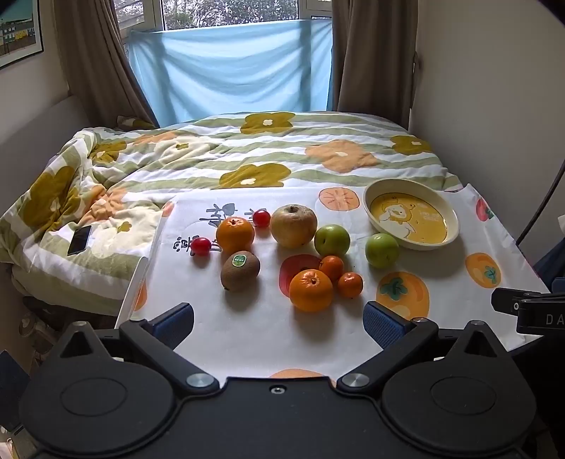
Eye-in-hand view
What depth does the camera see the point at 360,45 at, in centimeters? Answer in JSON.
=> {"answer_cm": 112.4}
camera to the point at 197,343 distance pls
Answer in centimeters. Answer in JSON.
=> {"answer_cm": 31.1}
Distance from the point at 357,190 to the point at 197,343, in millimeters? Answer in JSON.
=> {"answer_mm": 424}
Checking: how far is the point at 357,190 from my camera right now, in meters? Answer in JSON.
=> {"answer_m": 0.531}
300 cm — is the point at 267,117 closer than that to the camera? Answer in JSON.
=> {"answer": true}
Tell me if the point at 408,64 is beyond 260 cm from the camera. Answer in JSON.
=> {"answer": false}
